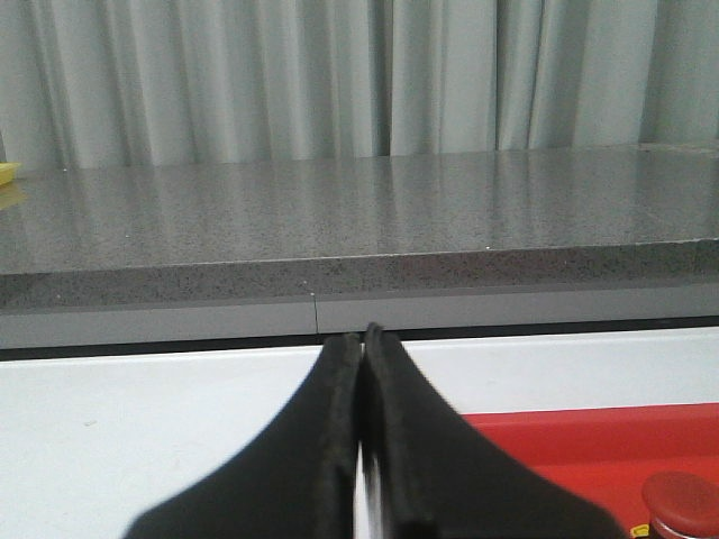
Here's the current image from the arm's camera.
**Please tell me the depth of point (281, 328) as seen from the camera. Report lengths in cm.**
58.0 centimeters

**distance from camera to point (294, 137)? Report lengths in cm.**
112.3 centimeters

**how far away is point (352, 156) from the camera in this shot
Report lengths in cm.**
115.7 centimeters

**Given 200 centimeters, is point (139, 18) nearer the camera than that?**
yes

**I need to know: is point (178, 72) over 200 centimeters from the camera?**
no

